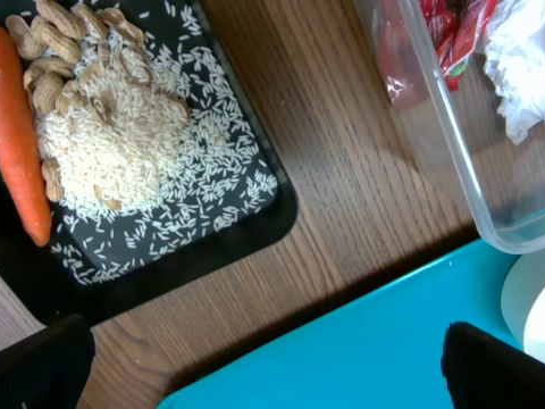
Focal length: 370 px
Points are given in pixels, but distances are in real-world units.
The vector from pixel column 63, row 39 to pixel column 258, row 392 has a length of 29.5 centimetres.
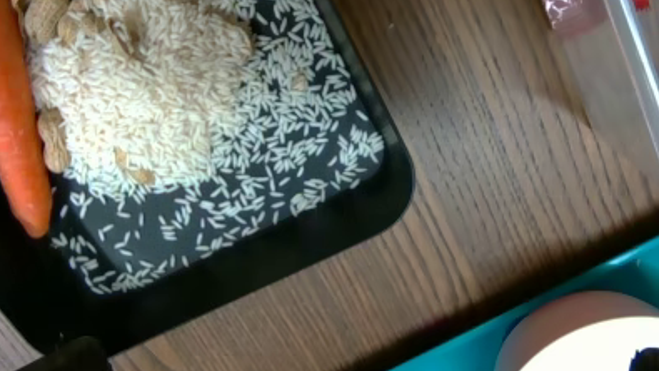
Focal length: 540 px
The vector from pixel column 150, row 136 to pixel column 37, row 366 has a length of 17.2 centimetres.
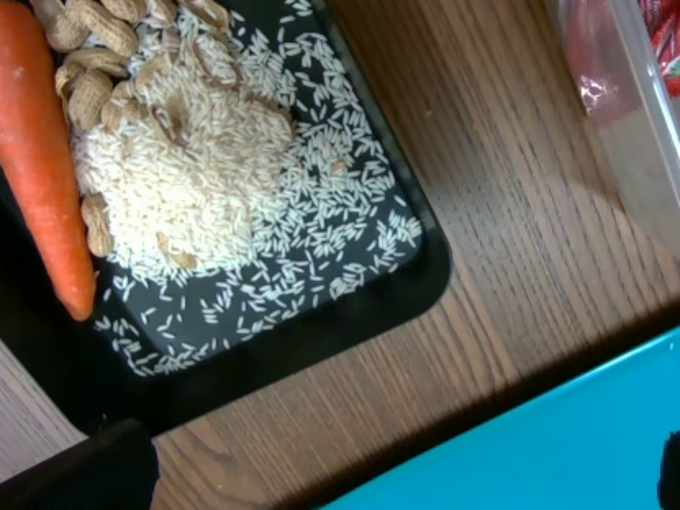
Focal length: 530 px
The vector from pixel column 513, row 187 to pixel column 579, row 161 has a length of 3.3 centimetres.
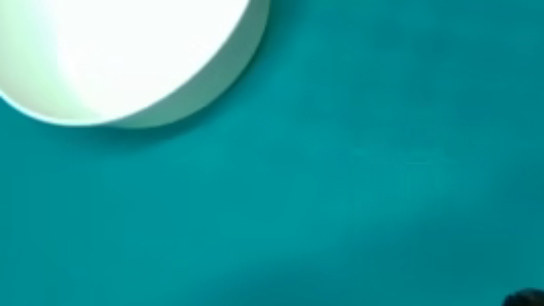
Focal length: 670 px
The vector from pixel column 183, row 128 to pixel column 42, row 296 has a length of 8.5 centimetres.
